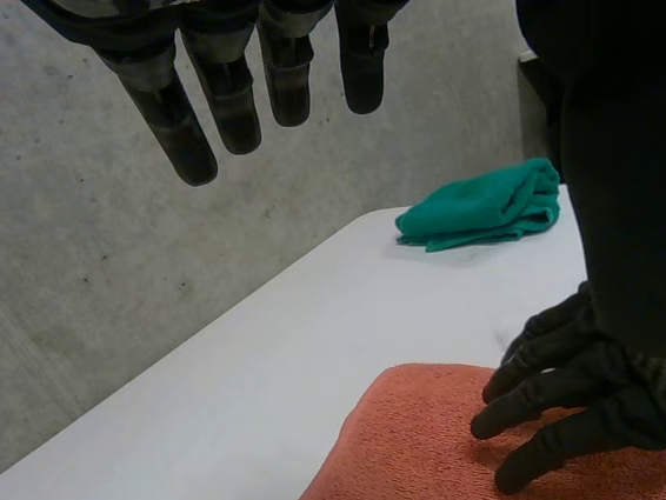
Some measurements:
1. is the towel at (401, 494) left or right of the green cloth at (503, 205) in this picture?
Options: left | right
left
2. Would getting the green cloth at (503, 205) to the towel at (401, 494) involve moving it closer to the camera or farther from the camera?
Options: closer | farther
closer
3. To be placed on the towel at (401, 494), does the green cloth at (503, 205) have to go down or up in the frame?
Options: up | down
down
